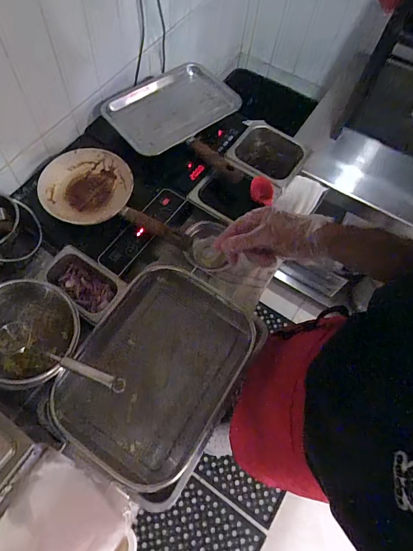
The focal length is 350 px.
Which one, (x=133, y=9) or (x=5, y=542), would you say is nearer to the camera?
(x=5, y=542)

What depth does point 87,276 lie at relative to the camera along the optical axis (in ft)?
2.405

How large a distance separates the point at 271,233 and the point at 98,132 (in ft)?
1.805

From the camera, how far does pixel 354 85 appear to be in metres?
0.996

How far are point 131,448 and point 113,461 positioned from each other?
38 mm

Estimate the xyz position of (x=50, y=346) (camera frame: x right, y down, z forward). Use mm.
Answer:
(-305, 137, 663)

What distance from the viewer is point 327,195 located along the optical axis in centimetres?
96.0

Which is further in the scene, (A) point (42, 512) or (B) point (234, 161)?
(B) point (234, 161)

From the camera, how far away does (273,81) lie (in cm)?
145.4

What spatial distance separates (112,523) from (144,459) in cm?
11.1

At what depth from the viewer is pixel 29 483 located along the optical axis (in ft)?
1.702

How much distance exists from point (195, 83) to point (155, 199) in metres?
0.369

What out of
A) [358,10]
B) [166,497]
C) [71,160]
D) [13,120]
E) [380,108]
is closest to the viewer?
[166,497]

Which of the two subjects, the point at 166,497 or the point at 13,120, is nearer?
the point at 166,497

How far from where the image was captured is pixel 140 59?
0.930 m

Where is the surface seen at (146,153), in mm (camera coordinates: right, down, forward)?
(-142, -285, 812)

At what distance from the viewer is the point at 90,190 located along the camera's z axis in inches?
31.90

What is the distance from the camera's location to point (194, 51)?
1.368m

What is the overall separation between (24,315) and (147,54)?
766mm

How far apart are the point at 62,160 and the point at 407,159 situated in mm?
1004

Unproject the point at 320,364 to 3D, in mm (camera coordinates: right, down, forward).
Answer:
(153, 120, 489)

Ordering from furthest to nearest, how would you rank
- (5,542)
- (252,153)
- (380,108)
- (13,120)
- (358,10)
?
(358,10) → (380,108) → (252,153) → (13,120) → (5,542)

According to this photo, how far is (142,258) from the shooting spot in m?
0.774
